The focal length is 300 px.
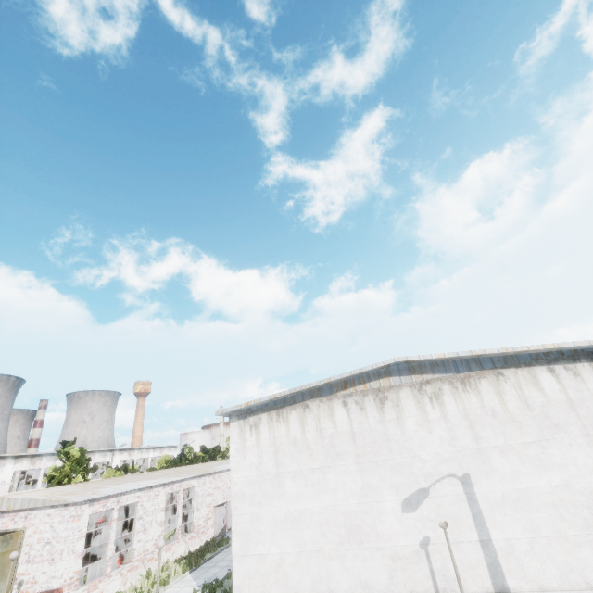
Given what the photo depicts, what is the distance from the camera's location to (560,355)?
11.4m

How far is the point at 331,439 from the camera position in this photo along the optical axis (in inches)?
496

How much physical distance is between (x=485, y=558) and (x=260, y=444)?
8.84 meters

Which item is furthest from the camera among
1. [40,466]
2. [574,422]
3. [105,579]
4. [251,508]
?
[40,466]

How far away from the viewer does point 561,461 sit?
33.5 ft

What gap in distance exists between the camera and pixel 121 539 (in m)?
29.0

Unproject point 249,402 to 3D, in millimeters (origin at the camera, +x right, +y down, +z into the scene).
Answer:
(-2155, 4886, 13656)

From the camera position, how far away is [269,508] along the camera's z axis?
40.2 ft

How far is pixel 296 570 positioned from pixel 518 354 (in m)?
11.9

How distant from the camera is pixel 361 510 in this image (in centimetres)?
1130

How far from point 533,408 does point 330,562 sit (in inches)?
372

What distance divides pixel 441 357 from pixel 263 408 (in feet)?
26.8

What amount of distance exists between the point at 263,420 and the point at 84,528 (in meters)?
12.2

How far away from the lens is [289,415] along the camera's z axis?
13484 mm

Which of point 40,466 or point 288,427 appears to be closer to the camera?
point 288,427

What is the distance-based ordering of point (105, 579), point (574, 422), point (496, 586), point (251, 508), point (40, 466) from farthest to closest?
1. point (40, 466)
2. point (105, 579)
3. point (251, 508)
4. point (574, 422)
5. point (496, 586)

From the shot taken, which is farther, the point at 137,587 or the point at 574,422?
the point at 137,587

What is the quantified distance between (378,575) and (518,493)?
18.5ft

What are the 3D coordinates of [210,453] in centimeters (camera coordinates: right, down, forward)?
(-1640, 3006, 5675)

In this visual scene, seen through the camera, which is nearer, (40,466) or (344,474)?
(344,474)

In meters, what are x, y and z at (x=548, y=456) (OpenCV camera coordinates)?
(8.80, 5.59, 10.37)

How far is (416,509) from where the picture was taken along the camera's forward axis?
10844mm

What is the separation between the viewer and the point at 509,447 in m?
10.8
